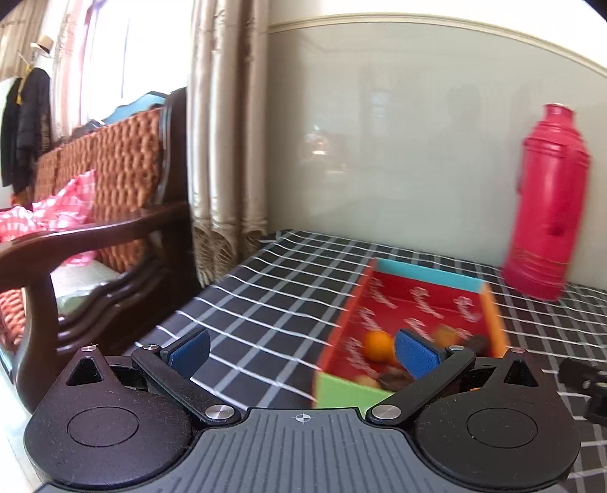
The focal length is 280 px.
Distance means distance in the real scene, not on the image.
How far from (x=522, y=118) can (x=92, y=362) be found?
27.74 inches

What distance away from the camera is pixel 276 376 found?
25.8 centimetres

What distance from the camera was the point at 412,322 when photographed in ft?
1.107

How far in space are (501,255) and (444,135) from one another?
288 millimetres

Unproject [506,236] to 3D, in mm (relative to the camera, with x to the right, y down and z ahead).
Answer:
(442, -55, 498)

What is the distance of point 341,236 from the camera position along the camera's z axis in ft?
2.176

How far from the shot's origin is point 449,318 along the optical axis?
343mm

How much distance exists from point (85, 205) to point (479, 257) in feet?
3.865

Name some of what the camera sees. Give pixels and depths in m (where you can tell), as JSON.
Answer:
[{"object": "wooden sofa", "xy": [114, 227], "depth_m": 0.472}, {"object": "thermos", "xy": [546, 204]}]

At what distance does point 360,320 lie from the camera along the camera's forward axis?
1.118 ft

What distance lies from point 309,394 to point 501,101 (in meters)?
0.630

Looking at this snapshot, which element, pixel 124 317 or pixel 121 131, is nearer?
pixel 124 317

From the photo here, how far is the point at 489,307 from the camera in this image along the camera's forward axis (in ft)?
0.935

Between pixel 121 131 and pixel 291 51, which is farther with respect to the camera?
pixel 121 131

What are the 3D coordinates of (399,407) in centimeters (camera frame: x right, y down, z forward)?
(2.4, 3.7, 6.1)

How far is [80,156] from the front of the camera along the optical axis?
2.729 feet

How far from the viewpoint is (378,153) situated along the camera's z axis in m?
0.564

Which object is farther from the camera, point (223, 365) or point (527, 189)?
point (527, 189)
